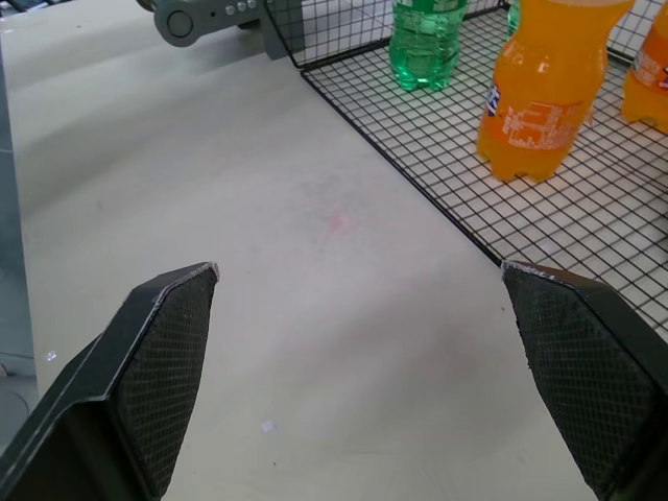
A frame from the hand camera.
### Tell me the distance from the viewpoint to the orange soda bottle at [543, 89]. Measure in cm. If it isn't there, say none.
about 23.4cm

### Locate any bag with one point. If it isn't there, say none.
none

